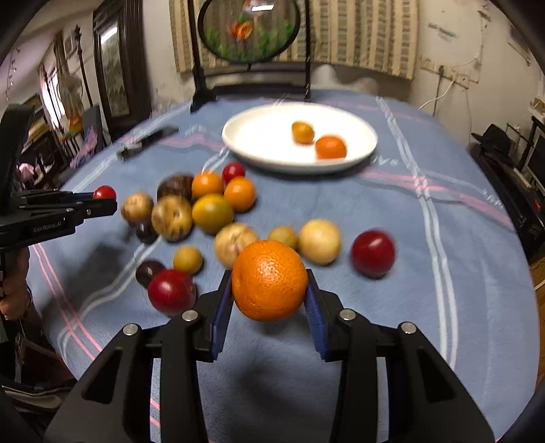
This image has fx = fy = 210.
(1) how wide the bright orange at (269, 279) is (millimeters)? A rough figure will do.
Solution: 38
(2) Determine whether the white plate or the dark red fruit at (373, 248) is closer to the camera.
Solution: dark red fruit
